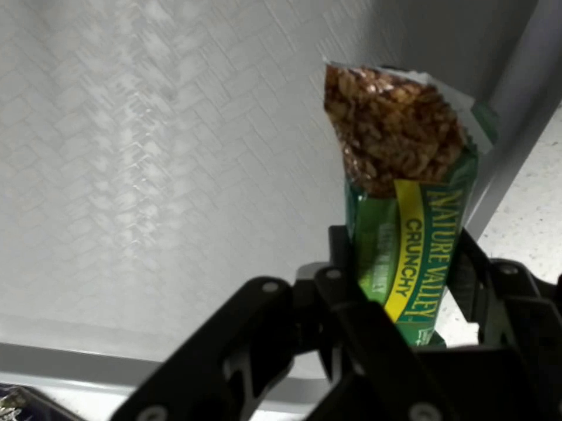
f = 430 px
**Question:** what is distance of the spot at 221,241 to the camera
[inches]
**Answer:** It's about 9.0 inches away.

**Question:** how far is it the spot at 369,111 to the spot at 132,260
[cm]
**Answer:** About 17.0 centimetres, straight-line.

